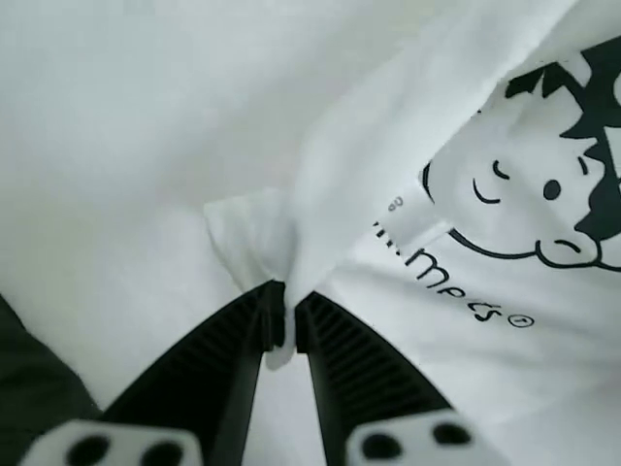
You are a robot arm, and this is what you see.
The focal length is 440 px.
[INFO] the surface at [143, 32] depth (from camera): 20.3 centimetres
[INFO] closest between the surface at [368, 31] and the surface at [38, 382]: The surface at [368, 31]
[INFO] camera depth of the surface at [55, 397]: 25.1 centimetres
